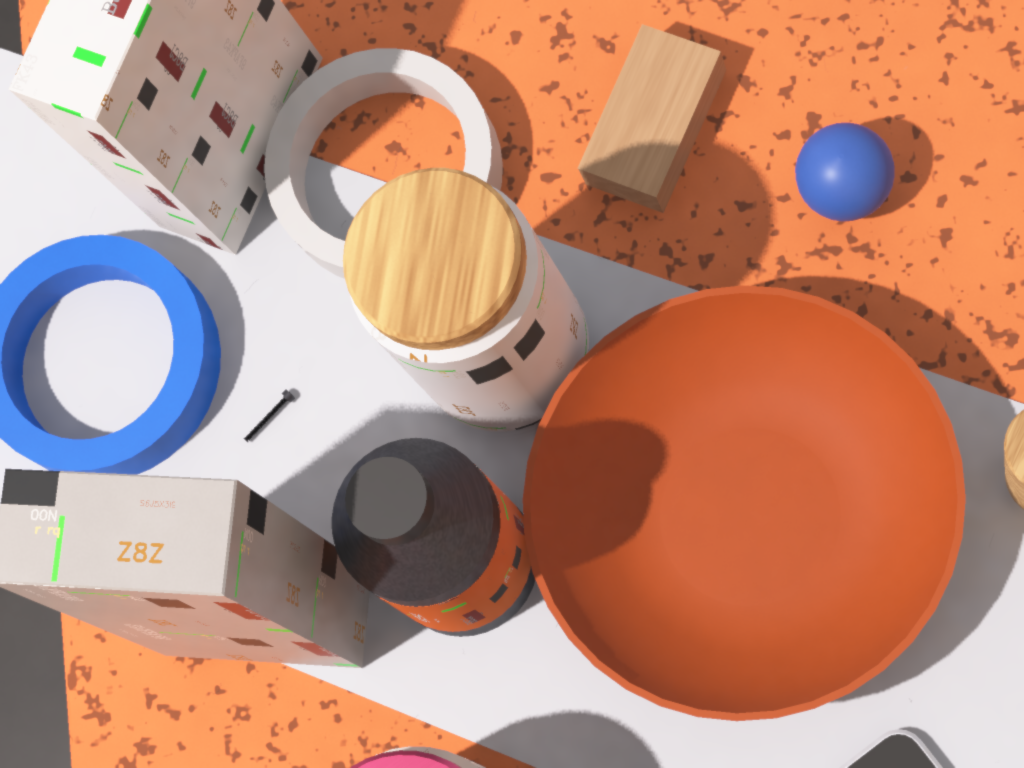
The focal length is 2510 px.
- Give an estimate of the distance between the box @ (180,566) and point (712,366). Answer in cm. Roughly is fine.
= 26
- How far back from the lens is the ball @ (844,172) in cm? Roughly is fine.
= 99
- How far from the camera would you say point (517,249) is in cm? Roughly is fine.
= 90
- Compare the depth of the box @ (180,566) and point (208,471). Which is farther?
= point (208,471)
